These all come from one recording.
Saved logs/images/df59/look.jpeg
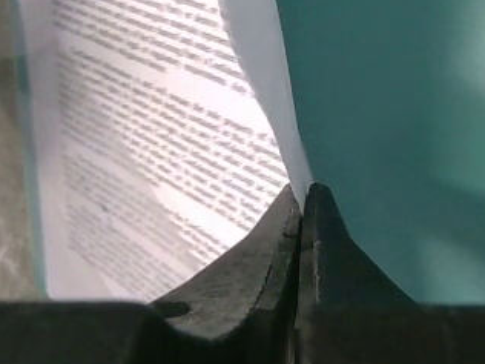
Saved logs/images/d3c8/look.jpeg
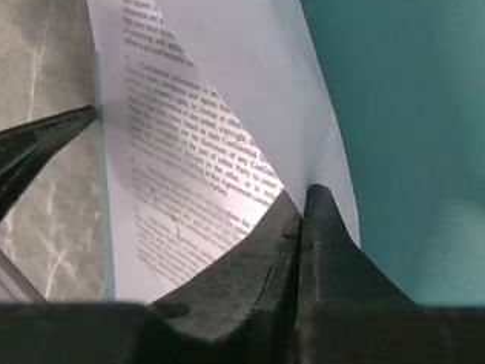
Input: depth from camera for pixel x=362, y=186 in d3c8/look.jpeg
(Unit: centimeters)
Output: 18.5 cm
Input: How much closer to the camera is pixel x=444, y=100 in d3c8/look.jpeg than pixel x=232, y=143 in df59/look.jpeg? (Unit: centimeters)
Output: 4.4 cm
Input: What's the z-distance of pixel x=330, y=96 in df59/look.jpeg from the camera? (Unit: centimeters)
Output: 16.3 cm
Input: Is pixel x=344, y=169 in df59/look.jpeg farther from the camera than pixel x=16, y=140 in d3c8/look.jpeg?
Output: No
